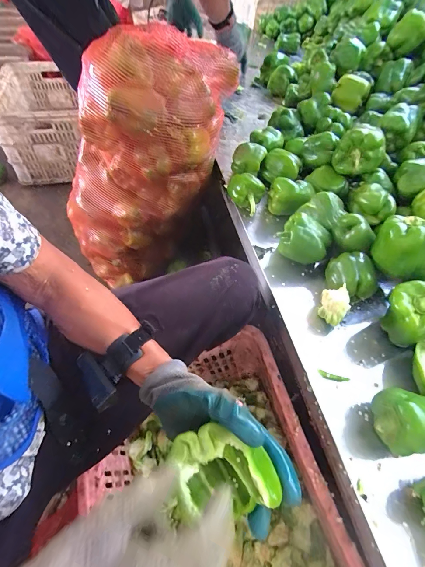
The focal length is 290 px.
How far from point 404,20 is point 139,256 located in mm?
808

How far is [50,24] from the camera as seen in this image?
1.962ft

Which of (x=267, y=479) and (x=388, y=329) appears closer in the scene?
(x=267, y=479)

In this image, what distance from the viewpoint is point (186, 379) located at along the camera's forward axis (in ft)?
1.058

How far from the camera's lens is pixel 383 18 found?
2.069 ft

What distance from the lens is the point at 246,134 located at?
0.751 metres

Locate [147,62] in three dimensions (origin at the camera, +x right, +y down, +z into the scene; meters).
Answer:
(-0.124, -0.418, 0.540)

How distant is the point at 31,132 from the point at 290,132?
84.3cm

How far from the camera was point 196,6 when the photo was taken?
81.0 centimetres

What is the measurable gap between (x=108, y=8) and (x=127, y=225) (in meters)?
0.505

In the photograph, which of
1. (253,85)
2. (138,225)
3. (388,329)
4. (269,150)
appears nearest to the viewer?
(388,329)

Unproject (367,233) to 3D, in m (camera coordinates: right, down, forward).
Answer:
(0.253, -0.081, 0.466)

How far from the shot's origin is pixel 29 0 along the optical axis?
1.865 ft

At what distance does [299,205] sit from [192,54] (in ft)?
1.185

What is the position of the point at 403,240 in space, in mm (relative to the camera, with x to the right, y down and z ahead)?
(280, -63, 417)

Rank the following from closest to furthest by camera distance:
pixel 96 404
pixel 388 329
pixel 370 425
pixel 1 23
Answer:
pixel 96 404 < pixel 370 425 < pixel 388 329 < pixel 1 23

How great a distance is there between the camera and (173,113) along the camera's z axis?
1.806ft

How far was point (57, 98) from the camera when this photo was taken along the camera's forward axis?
3.894 feet

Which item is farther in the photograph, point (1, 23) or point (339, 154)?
point (1, 23)

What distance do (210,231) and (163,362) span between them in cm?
62.2

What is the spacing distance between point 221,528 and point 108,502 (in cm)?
8.5

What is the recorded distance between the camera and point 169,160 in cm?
59.0

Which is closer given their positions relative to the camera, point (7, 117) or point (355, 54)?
point (355, 54)
